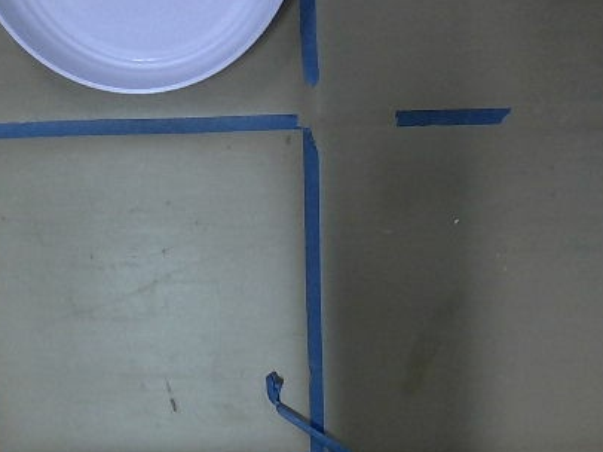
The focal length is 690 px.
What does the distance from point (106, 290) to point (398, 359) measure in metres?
0.209

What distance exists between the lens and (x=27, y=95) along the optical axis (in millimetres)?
451

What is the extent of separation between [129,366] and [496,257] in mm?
266

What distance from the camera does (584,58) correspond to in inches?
17.57

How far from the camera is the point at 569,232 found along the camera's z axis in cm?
46.5

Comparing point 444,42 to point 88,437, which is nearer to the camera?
point 444,42

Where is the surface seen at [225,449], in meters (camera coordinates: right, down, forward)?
(-0.055, 0.162, 0.491)

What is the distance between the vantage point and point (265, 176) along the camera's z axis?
459 millimetres

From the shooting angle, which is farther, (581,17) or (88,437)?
(88,437)

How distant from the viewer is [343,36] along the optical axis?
0.444 meters

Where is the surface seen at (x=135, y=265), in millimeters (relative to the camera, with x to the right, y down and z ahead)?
(-113, 27, 469)

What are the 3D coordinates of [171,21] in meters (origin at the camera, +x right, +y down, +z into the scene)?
(-0.081, -0.127, 0.435)

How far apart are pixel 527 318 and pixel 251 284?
0.193 meters

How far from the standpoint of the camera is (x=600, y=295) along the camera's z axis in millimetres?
472

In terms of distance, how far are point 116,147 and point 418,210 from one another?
20.4cm

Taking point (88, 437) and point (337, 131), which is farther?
point (88, 437)

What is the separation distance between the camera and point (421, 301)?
18.61 inches

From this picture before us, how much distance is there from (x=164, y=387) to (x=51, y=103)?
0.208m

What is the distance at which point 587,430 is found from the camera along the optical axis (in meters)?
0.488

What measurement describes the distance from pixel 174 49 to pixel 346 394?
0.854 feet

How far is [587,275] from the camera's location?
0.469 meters
